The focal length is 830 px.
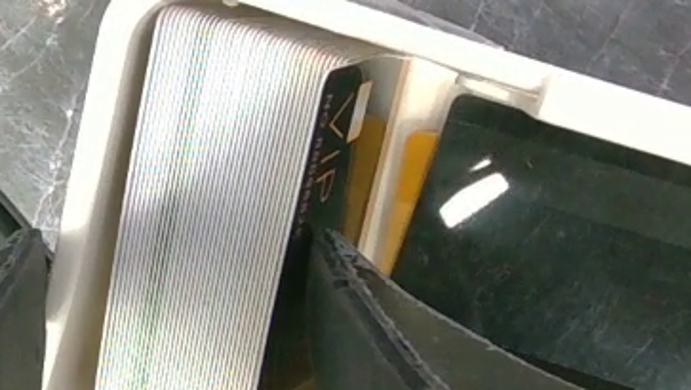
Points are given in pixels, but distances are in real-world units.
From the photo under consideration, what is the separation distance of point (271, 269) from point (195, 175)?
2.1 cm

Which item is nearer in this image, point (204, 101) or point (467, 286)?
point (204, 101)

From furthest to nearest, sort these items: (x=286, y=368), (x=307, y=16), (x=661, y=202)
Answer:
1. (x=661, y=202)
2. (x=286, y=368)
3. (x=307, y=16)

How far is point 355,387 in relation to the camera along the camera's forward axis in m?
0.104

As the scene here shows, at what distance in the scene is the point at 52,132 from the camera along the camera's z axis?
0.196 meters

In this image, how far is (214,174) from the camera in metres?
0.142

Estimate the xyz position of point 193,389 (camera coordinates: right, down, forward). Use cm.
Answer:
(-2.8, 3.6, 15.1)

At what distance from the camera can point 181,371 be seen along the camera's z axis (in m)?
0.150

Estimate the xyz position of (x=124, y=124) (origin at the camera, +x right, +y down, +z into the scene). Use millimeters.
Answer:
(-39, -12, 140)

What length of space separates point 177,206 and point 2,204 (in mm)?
86

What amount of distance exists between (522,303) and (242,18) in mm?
91

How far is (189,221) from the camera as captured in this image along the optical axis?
0.143m

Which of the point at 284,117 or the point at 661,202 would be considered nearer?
the point at 284,117

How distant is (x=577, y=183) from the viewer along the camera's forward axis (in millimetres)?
181

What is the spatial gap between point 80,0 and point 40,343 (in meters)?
0.097

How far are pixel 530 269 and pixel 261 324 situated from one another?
0.221ft

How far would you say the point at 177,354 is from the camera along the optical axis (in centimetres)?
14.9

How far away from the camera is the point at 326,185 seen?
0.509 ft

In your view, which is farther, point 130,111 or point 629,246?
point 629,246

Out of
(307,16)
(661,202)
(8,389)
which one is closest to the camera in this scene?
(8,389)

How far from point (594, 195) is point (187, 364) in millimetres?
91

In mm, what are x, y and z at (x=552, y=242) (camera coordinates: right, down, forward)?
(42, 10, 185)

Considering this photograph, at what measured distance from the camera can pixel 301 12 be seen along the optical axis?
13.4 cm
